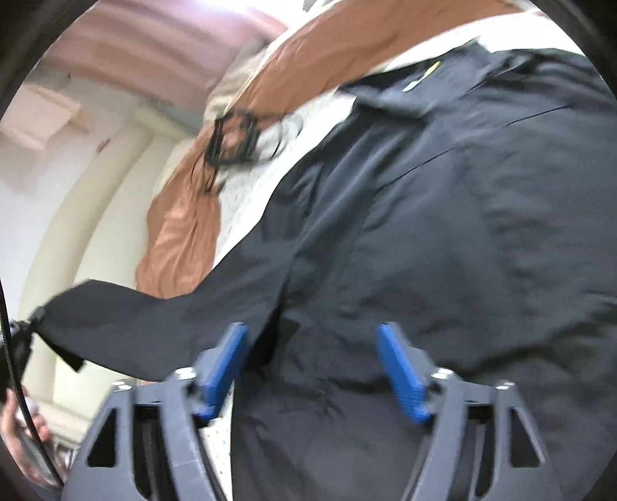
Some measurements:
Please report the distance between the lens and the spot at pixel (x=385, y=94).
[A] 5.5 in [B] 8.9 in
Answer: B
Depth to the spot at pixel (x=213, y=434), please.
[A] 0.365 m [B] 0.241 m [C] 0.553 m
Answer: B
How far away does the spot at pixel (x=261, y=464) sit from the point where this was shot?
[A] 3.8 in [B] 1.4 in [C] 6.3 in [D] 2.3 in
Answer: C
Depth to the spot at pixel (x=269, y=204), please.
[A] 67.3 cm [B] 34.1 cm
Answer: B
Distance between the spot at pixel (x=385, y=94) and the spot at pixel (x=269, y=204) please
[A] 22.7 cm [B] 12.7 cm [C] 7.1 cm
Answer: A
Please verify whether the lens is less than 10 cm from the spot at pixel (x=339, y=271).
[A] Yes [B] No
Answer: B
